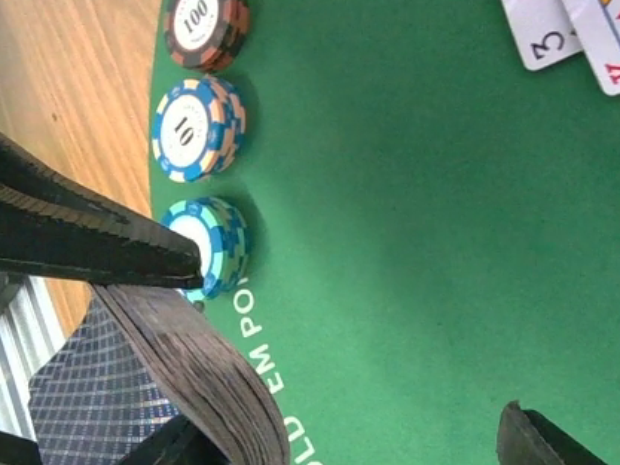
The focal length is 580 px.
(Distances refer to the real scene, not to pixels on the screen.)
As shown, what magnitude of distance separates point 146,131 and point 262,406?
0.700ft

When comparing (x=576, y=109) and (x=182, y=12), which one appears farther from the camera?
(x=182, y=12)

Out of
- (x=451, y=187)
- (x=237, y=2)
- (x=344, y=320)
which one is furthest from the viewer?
(x=237, y=2)

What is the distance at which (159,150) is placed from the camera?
24.2 centimetres

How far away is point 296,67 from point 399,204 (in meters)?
0.069

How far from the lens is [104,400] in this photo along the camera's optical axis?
12.1 centimetres

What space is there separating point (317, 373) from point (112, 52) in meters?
0.194

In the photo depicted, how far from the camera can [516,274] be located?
164 millimetres

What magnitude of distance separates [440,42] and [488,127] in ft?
0.107

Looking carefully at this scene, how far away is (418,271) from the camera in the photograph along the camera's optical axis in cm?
18.5

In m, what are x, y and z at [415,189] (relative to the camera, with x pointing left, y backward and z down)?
(-0.034, -0.186, -0.014)

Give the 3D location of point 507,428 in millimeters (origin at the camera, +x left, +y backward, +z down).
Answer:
(-31, -89, 31)

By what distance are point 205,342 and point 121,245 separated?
25 mm

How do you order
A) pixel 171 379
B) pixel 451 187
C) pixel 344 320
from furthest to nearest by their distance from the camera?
pixel 344 320 → pixel 451 187 → pixel 171 379

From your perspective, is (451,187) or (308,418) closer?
(451,187)

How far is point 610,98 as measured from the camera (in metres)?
0.149

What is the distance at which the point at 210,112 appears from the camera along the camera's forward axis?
0.731 ft

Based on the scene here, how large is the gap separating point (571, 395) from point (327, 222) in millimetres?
98

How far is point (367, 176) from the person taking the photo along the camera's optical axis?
198 mm

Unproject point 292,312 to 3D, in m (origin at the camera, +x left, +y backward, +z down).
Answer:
(0.006, -0.218, 0.030)

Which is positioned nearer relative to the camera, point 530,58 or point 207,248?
point 530,58

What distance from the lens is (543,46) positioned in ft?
0.518

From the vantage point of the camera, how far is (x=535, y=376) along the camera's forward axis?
0.160 meters
